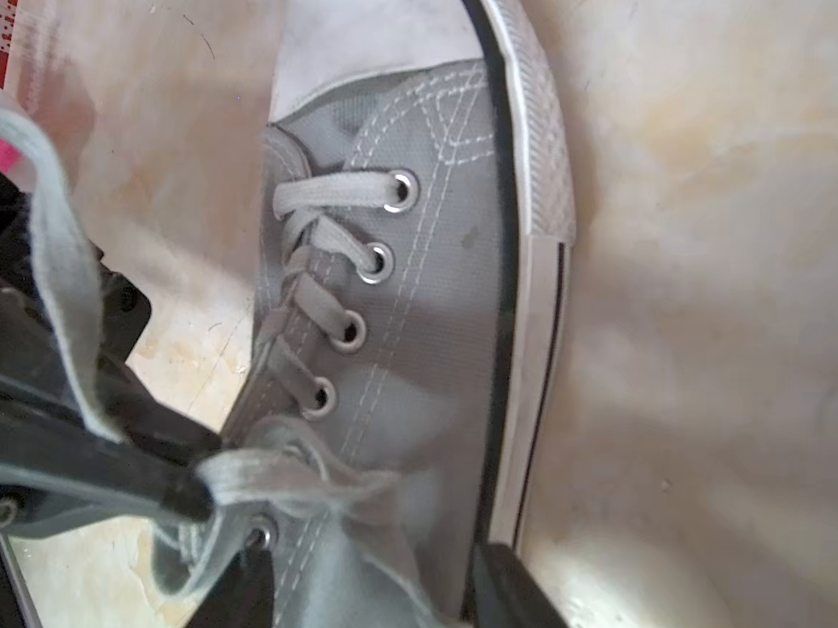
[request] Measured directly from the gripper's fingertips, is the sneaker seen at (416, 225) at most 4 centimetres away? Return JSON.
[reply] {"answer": false}
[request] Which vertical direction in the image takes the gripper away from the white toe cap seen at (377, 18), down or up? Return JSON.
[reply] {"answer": "down"}
